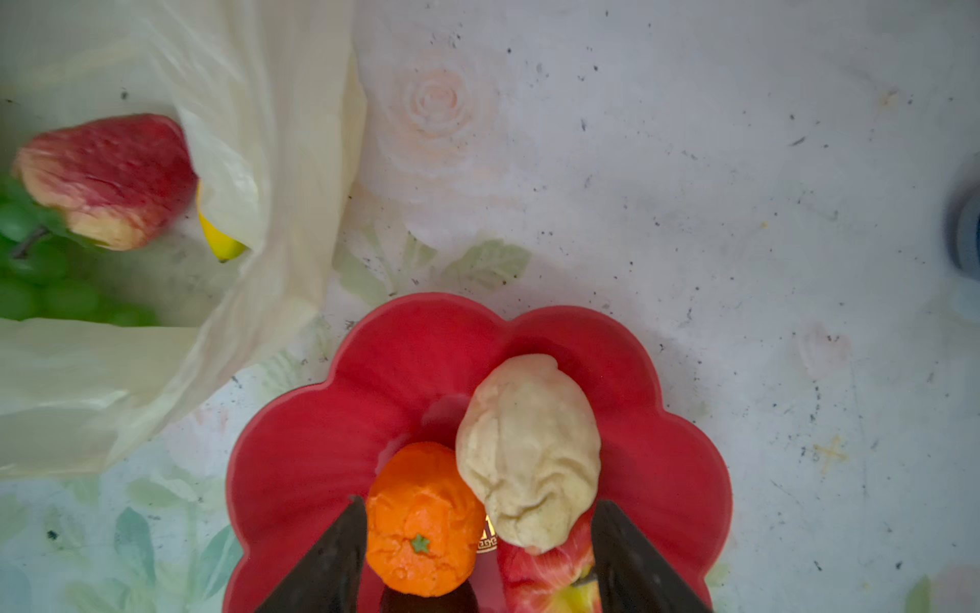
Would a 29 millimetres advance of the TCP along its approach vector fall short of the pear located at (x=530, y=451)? Yes
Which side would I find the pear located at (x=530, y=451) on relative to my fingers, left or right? Right
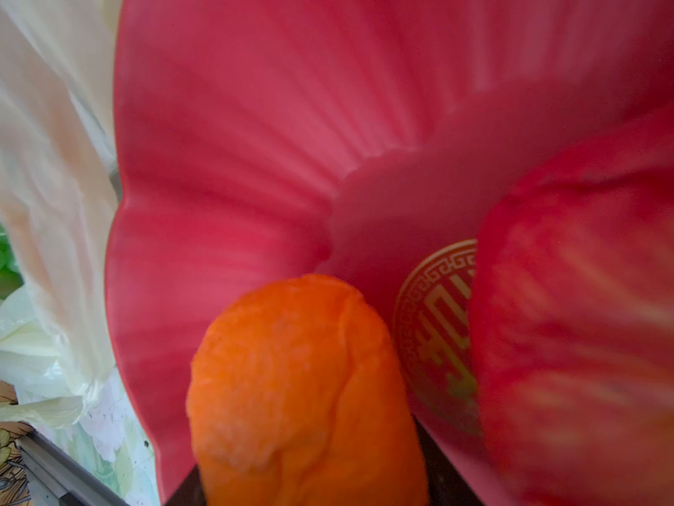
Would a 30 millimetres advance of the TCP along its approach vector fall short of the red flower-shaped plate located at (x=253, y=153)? Yes
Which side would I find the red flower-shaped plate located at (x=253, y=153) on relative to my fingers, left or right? Left
